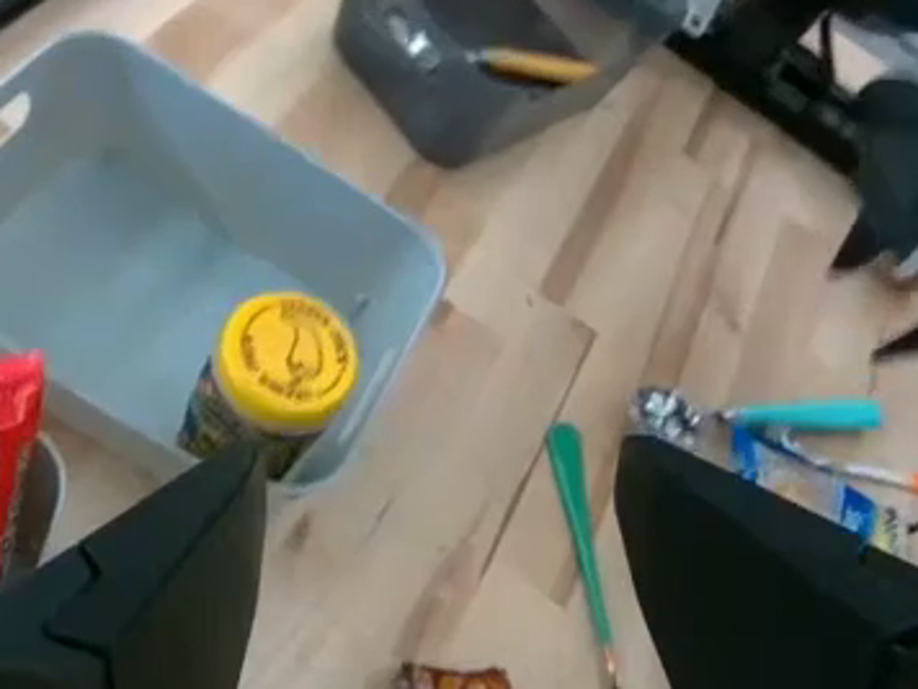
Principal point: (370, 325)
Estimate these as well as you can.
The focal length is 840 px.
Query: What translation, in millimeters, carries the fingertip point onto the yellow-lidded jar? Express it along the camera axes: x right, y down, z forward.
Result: (-38, -8, 174)
